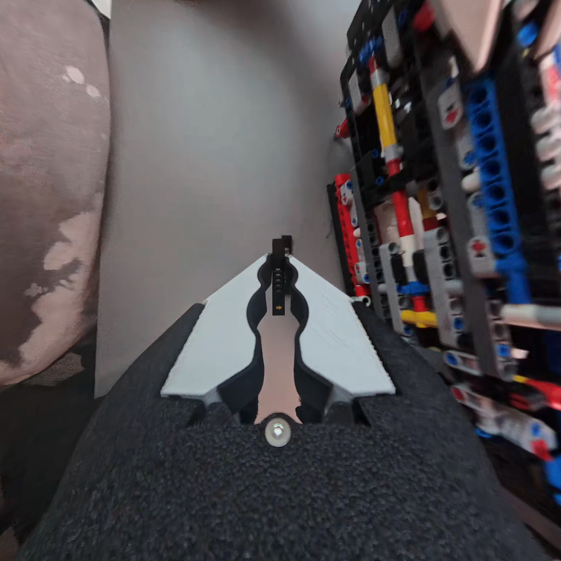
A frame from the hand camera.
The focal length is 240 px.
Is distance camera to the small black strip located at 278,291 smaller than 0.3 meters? yes
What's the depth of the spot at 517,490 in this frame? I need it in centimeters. roughly 9 centimeters
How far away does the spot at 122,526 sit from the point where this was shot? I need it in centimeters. roughly 4 centimeters
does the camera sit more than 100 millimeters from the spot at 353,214 yes
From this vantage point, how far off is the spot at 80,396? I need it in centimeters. roughly 26 centimeters
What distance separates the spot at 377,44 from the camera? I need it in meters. roughly 0.12 meters
